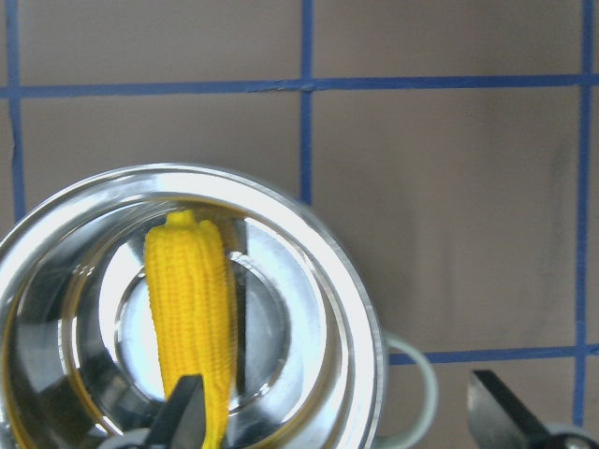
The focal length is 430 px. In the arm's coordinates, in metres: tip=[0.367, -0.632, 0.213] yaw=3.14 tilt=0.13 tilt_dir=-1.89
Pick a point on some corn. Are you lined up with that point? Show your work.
Corn: pixel (192, 319)
Where the gripper would land: (310, 303)
Offset right in the image ≈ -0.083 m
Offset up in the image ≈ -0.002 m
Image right, in the arm's axes = (cos(yaw), sin(yaw)) = (cos(3.14), sin(3.14)) = (-1.000, 0.002)
Image up, in the arm's axes = (-sin(yaw), cos(yaw)) = (-0.002, -1.000)
Move = offset right × image right + offset up × image up = -0.083 × (-1.000, 0.002) + (-0.002) × (-0.002, -1.000) = (0.083, 0.002) m
Target = tip + move = (0.367, -0.632) + (0.083, 0.002) = (0.450, -0.630) m
Distance to move = √(0.083² + 0.002²) = 0.083 m
Lined up (within 0.02 m)? 0.083 ≥ 0.02, so no
